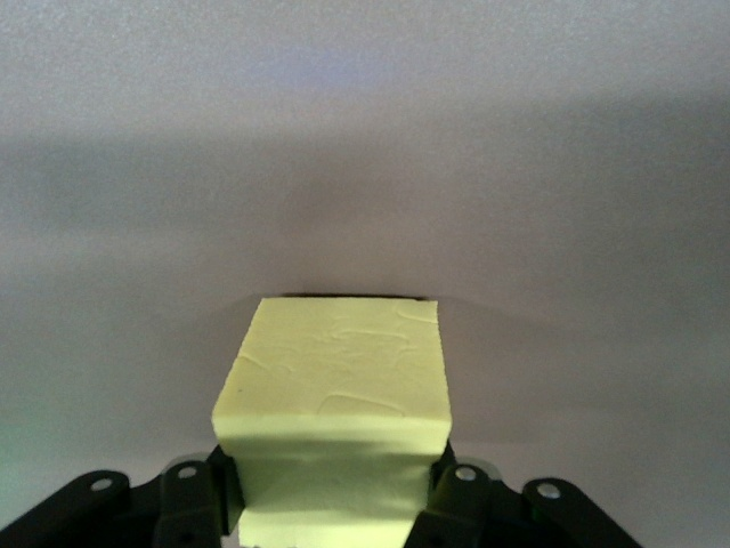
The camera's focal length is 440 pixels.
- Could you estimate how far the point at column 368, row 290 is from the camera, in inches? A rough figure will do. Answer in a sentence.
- From the viewpoint of this photo, the point at column 368, row 290 is 7 inches away.
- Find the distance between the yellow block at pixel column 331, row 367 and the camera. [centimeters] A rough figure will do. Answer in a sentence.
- The range from the camera to the yellow block at pixel column 331, row 367 is 13 centimeters.
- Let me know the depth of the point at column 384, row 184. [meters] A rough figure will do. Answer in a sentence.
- The point at column 384, row 184 is at a depth of 0.15 meters.
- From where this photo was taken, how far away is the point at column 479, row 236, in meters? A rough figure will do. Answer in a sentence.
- Measured from the camera, the point at column 479, row 236 is 0.15 meters away.
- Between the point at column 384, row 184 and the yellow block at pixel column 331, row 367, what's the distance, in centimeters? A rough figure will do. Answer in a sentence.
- The estimated distance from the yellow block at pixel column 331, row 367 to the point at column 384, row 184 is 6 centimeters.
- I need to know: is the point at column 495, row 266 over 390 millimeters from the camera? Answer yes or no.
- No
